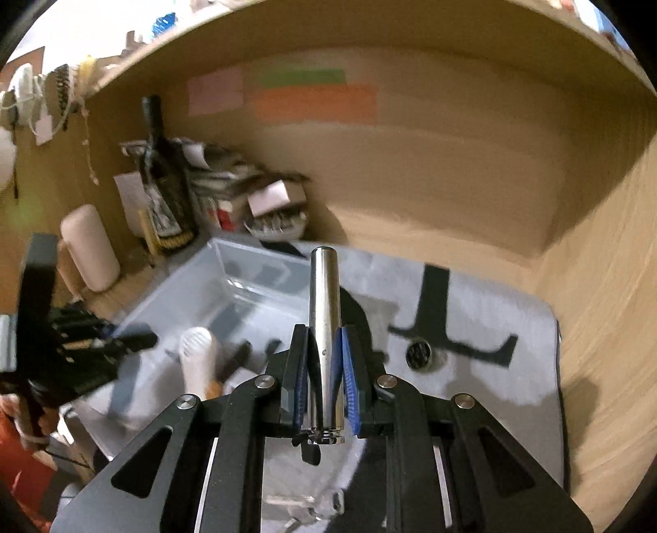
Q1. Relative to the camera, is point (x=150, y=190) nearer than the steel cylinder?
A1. No.

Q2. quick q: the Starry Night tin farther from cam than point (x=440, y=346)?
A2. Not found.

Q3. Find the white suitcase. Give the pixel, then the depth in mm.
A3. Not in view.

